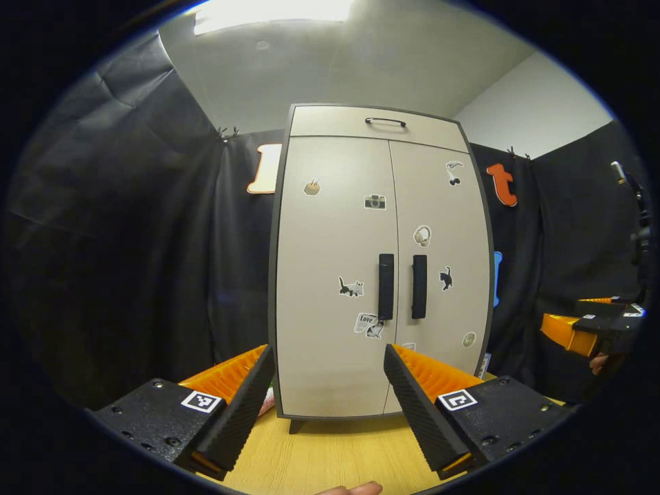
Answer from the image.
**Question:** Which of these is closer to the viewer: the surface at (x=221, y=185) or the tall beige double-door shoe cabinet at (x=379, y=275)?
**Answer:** the tall beige double-door shoe cabinet at (x=379, y=275)

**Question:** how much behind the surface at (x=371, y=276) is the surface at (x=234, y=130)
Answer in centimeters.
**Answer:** 56.6 cm

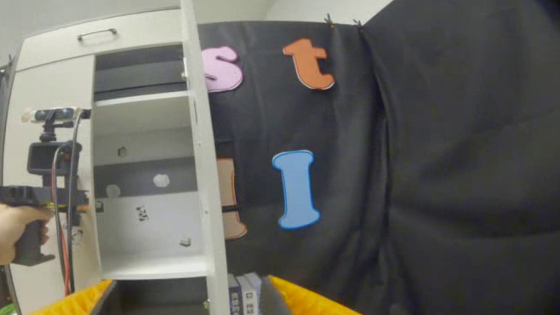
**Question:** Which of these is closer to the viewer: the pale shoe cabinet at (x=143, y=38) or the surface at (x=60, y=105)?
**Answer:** the surface at (x=60, y=105)

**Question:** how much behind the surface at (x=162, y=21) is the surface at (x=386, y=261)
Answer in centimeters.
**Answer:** 46.6 cm

